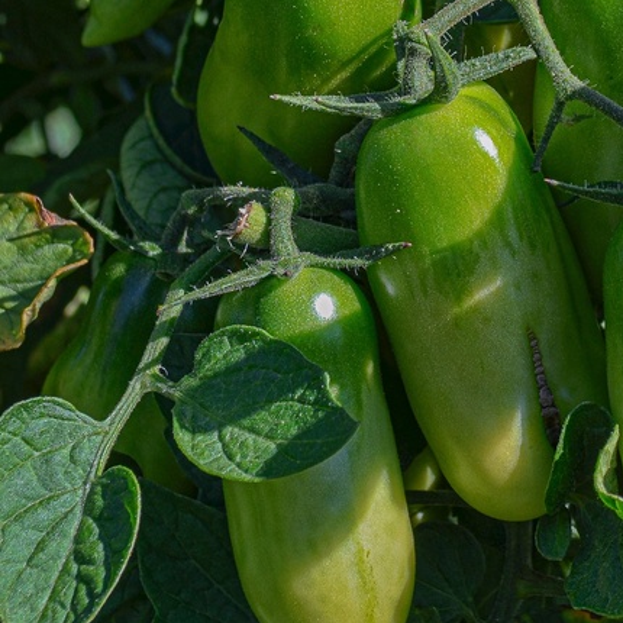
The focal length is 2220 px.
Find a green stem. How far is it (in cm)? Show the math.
Pixel: (158, 351)
Opposite edges: (96, 473), (223, 244)
Span in the image = √((223 − 96)² + (473 − 244)²) = 262 px
True span ≈ 5.8 cm
Distance from the camera = focal length × true span ÷ span in the image = 2220 × 5.8 ÷ 262 = 49.1 cm
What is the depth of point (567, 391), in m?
0.473
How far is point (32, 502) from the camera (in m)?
0.476
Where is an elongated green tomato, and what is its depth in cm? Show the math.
Pixel: (477, 296)
Opposite edges: (435, 103), (528, 519)
Span in the image = √((528 − 435)² + (519 − 103)²) = 426 px
True span ≈ 9.0 cm
Distance from the camera = focal length × true span ÷ span in the image = 2220 × 9.0 ÷ 426 = 46.9 cm
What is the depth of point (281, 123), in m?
0.509
